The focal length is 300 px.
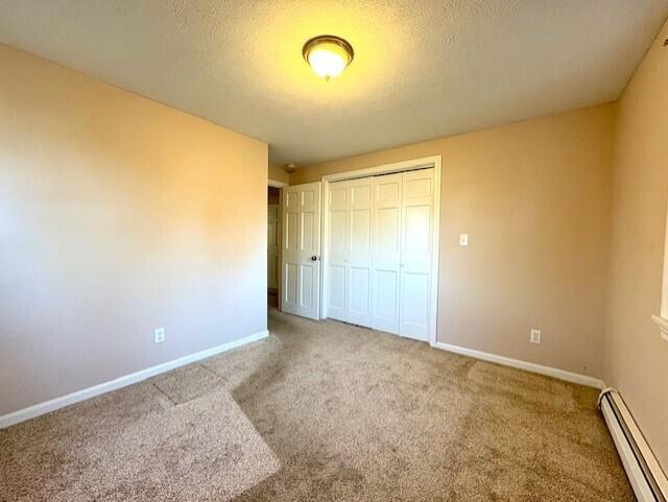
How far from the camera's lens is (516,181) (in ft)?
8.96

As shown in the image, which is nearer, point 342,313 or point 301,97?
point 301,97

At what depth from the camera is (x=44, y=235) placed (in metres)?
1.92

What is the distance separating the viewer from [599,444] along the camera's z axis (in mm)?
1712

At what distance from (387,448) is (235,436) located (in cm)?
88

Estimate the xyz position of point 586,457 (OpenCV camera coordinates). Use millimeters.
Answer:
(1365, 1119, 1607)

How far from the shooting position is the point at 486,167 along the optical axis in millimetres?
2891

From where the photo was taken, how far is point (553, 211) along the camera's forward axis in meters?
2.56

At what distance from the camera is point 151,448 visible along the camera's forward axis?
5.37 feet

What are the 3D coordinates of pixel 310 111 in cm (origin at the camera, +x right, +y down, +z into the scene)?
(-20, -122, 259)

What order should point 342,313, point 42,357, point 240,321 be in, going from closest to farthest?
1. point 42,357
2. point 240,321
3. point 342,313

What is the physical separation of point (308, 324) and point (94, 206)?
271 cm

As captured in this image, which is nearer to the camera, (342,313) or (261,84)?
(261,84)

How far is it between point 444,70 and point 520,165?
1312 mm

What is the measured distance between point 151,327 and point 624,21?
3.63 metres

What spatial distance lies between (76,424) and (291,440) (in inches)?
53.3

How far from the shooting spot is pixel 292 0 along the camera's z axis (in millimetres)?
1402

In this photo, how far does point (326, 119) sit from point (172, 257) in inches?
73.3

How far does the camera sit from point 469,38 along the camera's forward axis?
163 cm

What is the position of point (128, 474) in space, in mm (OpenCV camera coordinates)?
(-1005, 1095, 1455)

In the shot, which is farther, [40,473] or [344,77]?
[344,77]

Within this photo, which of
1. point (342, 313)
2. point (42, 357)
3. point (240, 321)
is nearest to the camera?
point (42, 357)

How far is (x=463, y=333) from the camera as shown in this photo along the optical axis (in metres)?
3.07
